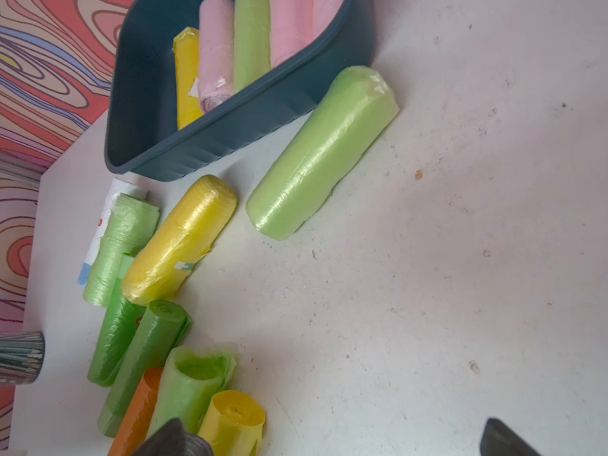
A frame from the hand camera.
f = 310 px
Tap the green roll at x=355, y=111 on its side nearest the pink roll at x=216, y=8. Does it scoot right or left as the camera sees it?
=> right
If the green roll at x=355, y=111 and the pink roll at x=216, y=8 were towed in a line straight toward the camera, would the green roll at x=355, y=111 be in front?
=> yes
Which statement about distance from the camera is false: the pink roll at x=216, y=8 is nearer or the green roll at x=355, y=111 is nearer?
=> the pink roll is nearer
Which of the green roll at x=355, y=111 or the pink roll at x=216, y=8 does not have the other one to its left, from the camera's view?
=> the pink roll
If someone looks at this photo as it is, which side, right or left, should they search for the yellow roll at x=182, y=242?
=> left
